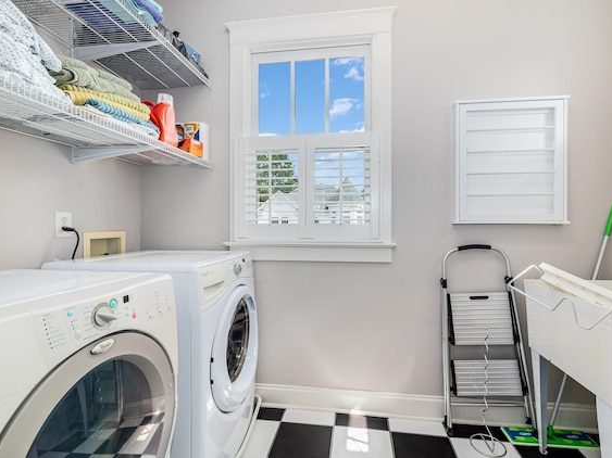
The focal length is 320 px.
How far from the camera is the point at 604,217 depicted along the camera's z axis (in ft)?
5.50

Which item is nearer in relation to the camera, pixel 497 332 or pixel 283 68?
pixel 497 332

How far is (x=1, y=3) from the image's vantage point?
0.86 m

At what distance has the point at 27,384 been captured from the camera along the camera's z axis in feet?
1.93

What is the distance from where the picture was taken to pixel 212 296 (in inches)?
49.8

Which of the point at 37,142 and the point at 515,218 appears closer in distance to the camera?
the point at 37,142

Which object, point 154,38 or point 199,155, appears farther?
point 199,155

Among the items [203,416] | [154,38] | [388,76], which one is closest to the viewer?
[203,416]

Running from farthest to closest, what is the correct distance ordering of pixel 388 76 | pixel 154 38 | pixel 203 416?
pixel 388 76 > pixel 154 38 > pixel 203 416

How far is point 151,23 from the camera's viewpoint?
1.42m

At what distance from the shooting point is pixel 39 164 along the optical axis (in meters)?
1.37

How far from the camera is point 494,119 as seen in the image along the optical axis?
1719mm

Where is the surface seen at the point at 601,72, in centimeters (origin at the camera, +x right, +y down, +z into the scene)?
(157, -83, 167)

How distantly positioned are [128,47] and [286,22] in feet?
2.93

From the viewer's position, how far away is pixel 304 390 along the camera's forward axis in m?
1.90

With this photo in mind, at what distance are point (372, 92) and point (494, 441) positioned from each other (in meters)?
1.95

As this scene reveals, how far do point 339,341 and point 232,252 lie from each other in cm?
81

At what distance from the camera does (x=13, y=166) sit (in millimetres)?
1268

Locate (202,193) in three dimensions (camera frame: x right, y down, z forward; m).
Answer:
(-0.65, -0.22, 2.02)

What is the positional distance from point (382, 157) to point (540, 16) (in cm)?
112

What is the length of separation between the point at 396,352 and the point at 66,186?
190cm

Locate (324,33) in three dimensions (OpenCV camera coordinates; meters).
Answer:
(0.11, -1.15, 1.87)

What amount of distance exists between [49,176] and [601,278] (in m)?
2.77
